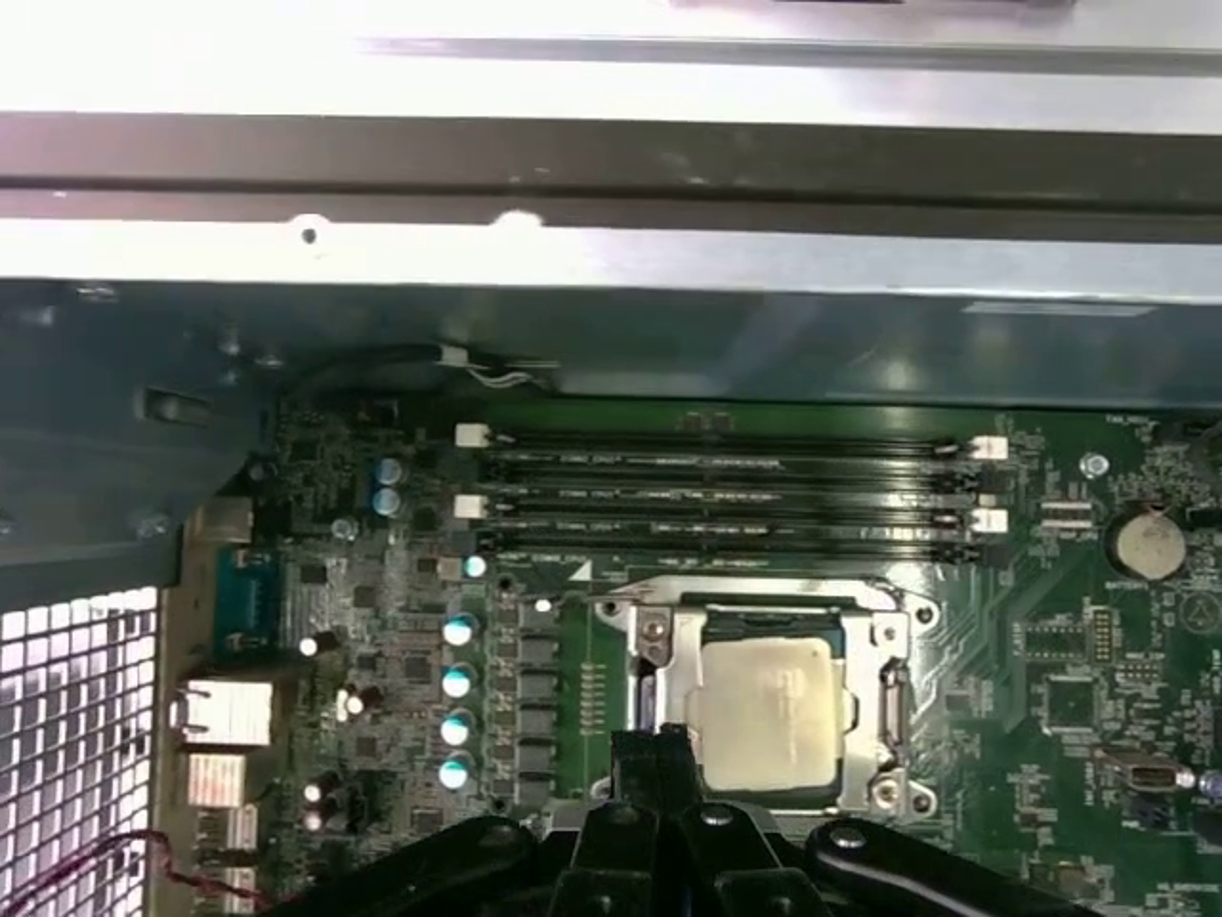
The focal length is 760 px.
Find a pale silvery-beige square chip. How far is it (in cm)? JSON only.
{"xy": [766, 715], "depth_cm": 21.8}
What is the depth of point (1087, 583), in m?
0.23
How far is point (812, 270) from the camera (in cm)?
8.2
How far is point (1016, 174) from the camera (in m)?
0.08
